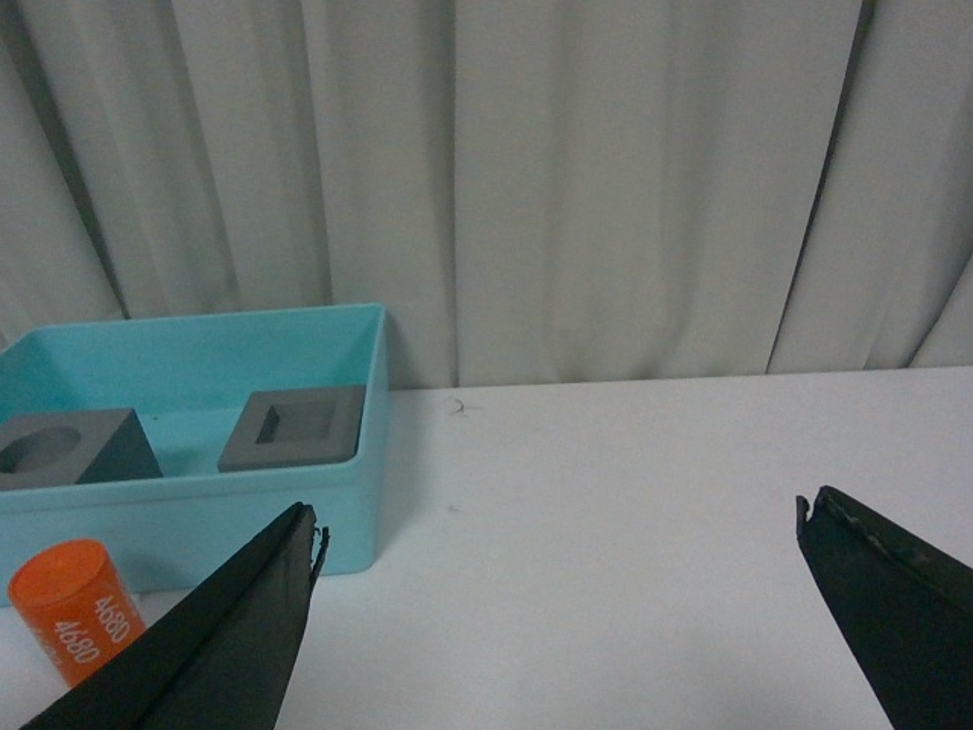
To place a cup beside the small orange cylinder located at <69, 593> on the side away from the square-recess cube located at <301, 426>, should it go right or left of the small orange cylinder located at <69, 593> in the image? left
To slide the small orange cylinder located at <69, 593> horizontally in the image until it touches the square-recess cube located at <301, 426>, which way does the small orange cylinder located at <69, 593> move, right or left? right
